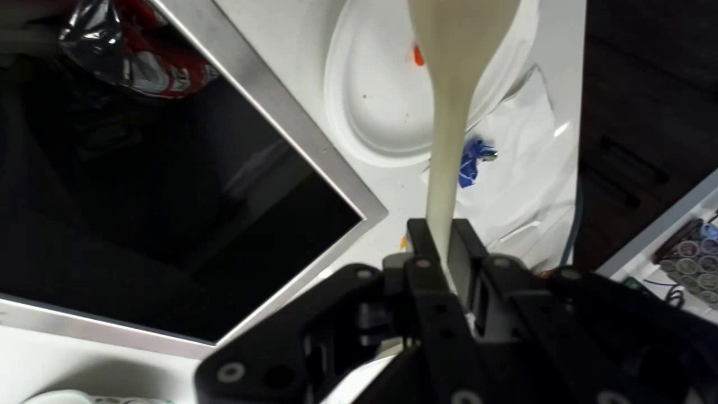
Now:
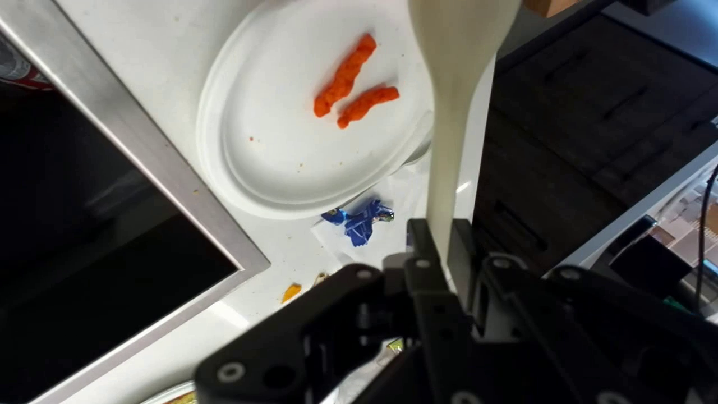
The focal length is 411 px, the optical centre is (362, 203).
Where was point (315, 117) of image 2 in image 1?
[417, 66]
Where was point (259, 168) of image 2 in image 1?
[373, 122]
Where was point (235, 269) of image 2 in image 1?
[360, 219]
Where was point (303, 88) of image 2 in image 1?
[403, 41]
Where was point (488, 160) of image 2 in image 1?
[587, 95]
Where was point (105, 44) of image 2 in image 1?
[252, 34]
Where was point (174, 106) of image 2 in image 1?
[303, 77]
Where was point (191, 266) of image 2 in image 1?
[322, 222]
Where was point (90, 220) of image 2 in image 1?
[228, 201]
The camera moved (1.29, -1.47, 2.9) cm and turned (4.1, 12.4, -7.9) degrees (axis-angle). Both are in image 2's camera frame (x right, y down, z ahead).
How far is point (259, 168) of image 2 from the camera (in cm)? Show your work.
Match in image 1: (373, 122)
Lens distortion: small
With the camera's turn undone = (373, 122) rotated by (-4.1, -12.4, 7.9) degrees = (293, 147)
Parallax in x = 293 - 259 = 34 px
Pixels from centre = 293 - 362 = -69 px
Depth = (focal length × move right - pixels from centre × move ahead) / parallax = (411 × 1.29 - (-69) × 2.9) / 34 = (530.19 - (-200.1)) / 34 = 730.29 / 34 = 21.5 cm
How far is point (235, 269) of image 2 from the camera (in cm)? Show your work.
Match in image 1: (360, 219)
Lens distortion: small
With the camera's turn undone = (360, 219) rotated by (-4.1, -12.4, 7.9) degrees = (265, 243)
Parallax in x = 265 - 235 = 30 px
Pixels from centre = 265 - 362 = -97 px
Depth = (focal length × move right - pixels from centre × move ahead) / parallax = (411 × 1.29 - (-97) × 2.9) / 30 = (530.19 - (-281.3)) / 30 = 811.49 / 30 = 27.0 cm
